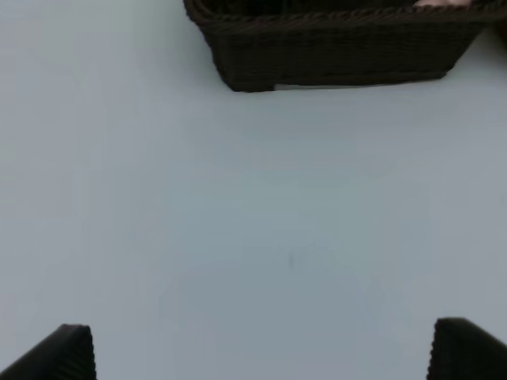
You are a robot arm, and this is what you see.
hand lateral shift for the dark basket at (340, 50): Right 8.3 cm.
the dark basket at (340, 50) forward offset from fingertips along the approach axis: 40.1 cm.
